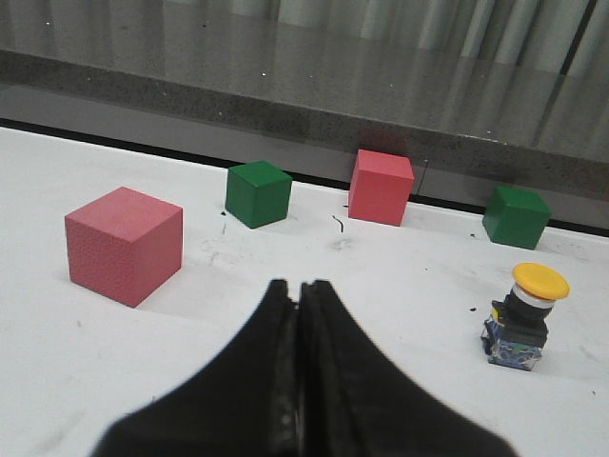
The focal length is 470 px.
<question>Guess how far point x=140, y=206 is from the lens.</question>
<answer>35.8 cm</answer>
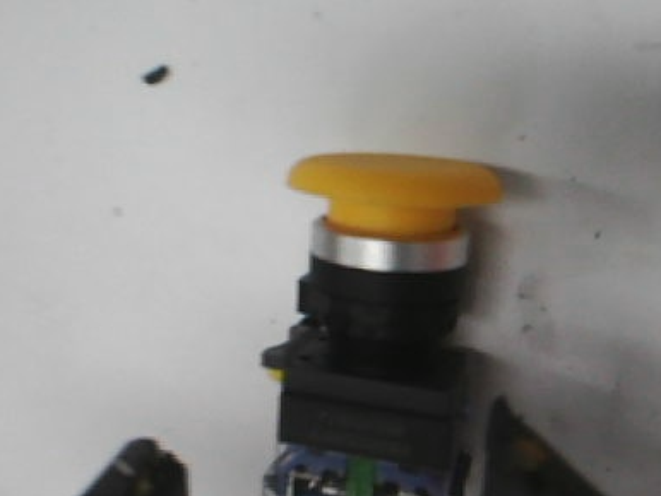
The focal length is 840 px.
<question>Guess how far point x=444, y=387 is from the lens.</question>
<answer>14.0 cm</answer>
